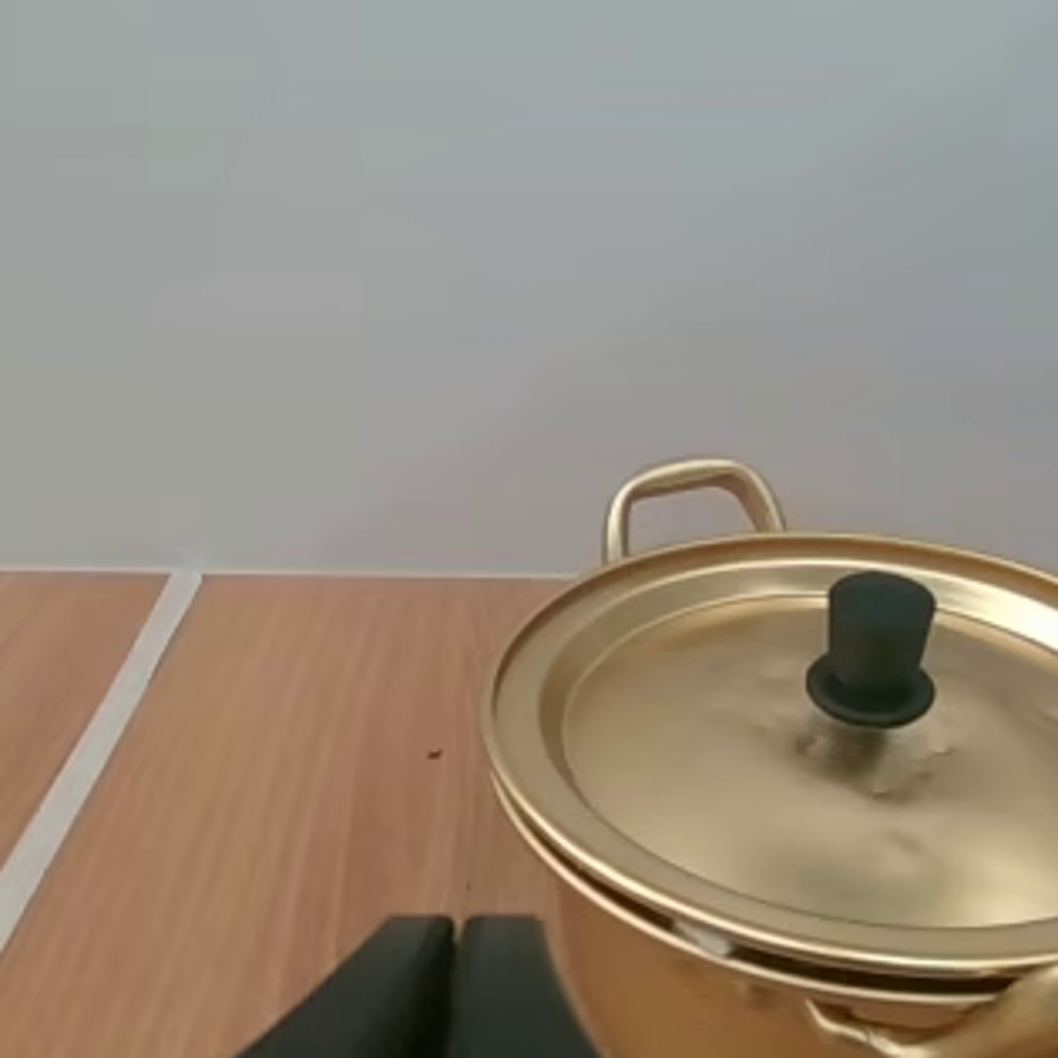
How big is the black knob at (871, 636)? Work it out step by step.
True size ≈ 3.3 cm
Edges: (868, 727), (874, 573)
Size in the image = √((874 - 868)² + (727 - 573)²) = 154 px
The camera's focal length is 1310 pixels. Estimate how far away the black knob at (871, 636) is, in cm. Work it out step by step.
Depth = focal length · true size / size in the image = 1310 · 3.3 / 154 = 28.1 cm
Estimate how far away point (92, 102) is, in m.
0.408
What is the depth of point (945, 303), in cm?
44.2
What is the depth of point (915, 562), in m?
0.349
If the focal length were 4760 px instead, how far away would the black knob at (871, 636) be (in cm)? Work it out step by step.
Depth = focal length · true size / size in the image = 4760 · 3.3 / 154 = 102.0 cm
